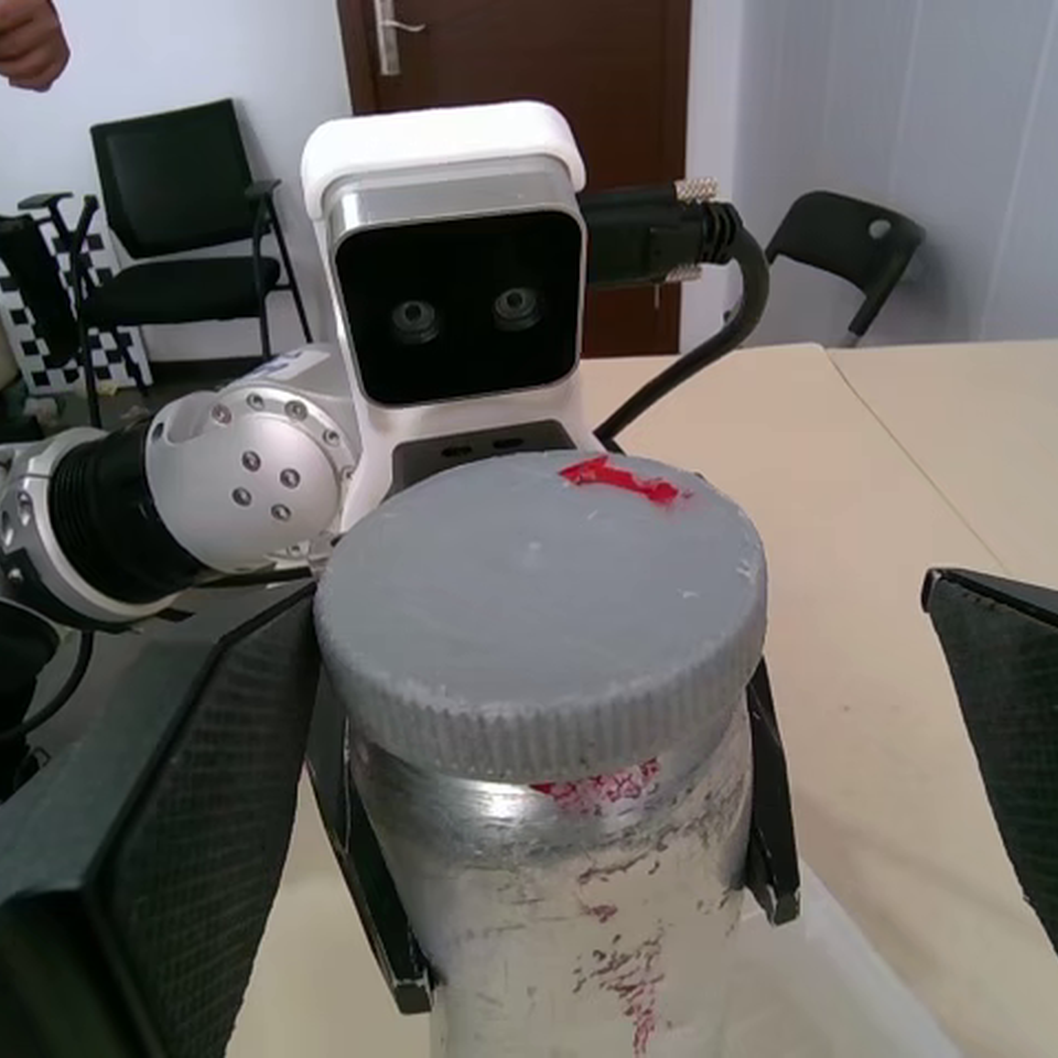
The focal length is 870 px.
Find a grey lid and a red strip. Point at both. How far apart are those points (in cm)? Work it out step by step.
Grey lid: at (527, 627), depth ≈ 8.3 cm
Red strip: at (591, 472), depth ≈ 10.8 cm
Gap across the image ≈ 1.8 cm
Depth gap = 10.8 - 8.3 = 2.5 cm
Distance = √(gap across the image² + depth gap²) = √(1.8² + 2.5²) = 3.1 cm
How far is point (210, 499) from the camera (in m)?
0.240
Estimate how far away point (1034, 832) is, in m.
0.080
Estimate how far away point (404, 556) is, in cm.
9.6
